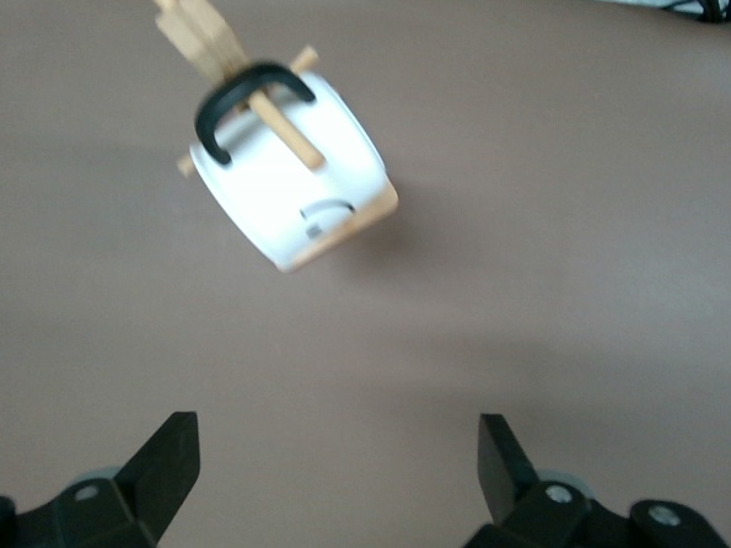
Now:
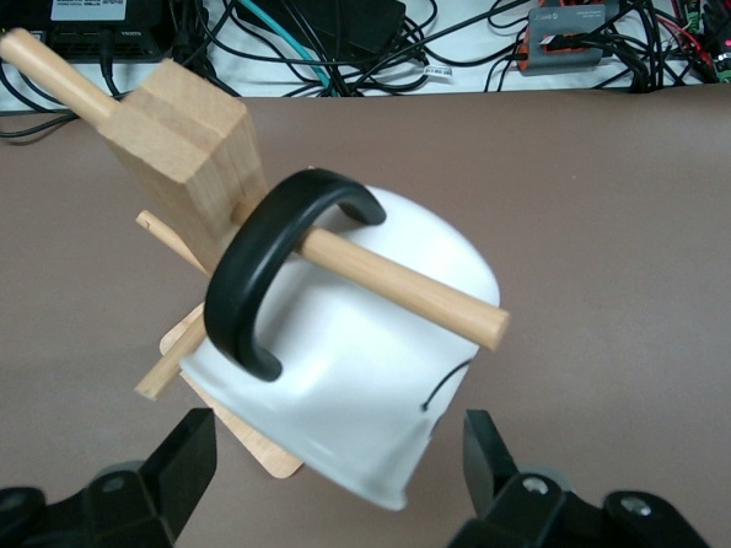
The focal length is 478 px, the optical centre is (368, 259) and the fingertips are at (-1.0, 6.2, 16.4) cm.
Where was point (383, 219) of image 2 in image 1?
[311, 99]
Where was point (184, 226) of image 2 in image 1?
[202, 77]
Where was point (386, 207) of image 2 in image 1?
[316, 91]
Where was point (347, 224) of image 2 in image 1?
[291, 96]
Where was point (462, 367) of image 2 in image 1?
[343, 206]
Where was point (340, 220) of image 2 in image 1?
[288, 93]
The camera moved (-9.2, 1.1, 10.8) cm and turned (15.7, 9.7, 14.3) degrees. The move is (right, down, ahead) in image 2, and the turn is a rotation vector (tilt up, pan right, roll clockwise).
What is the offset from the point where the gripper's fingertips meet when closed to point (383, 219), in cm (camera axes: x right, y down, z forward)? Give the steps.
In image 1: (311, 99)
Lens distortion: small
Corrected for the turn = (311, 99) rotated by (-15.7, -9.7, -14.3) degrees = (210, 260)
Disparity in x = 210 - 383 = -173 px
Pixels from centre = 210 - 368 = -158 px
Depth = (focal length * move right - pixels from centre * move ahead) / disparity = (478 * (-9.2) - (-158) * 10.8) / (-173) = (-4397.6 - (-1706.4)) / (-173) = -2691.2 / (-173) = 15.6 cm
Right of the camera = (x - centre x) * depth / focal length = (383 - 368) * 15.6 / 478 = 0.5 cm
Down from the camera = (y - centre y) * depth / focal length = (219 - 259) * 15.6 / 478 = -1.3 cm
Offset = (right, down, depth) - fingertips = (0.5, -1.3, 15.6) - (-1.0, 6.2, 16.4) = (1.5, -7.5, -0.8) cm
Between the fingers? no
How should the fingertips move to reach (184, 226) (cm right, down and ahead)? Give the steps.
In image 1: (202, 77)
Lens distortion: small
Corrected for the turn = (202, 77) rotated by (-15.7, -9.7, -14.3) degrees = (91, 263)
Disparity in x = 91 - 184 = -93 px
Pixels from centre = 91 - 368 = -277 px
Depth = (focal length * move right - pixels from centre * move ahead) / disparity = (478 * (-9.2) - (-277) * 10.8) / (-93) = (-4397.6 - (-2991.6)) / (-93) = -1406 / (-93) = 15.1 cm
Right of the camera = (x - centre x) * depth / focal length = (184 - 368) * 15.1 / 478 = -5.8 cm
Down from the camera = (y - centre y) * depth / focal length = (226 - 259) * 15.1 / 478 = -1.0 cm
Offset = (right, down, depth) - fingertips = (-5.8, -1.0, 15.1) - (-1.0, 6.2, 16.4) = (-4.8, -7.2, -1.3) cm
Between the fingers? no
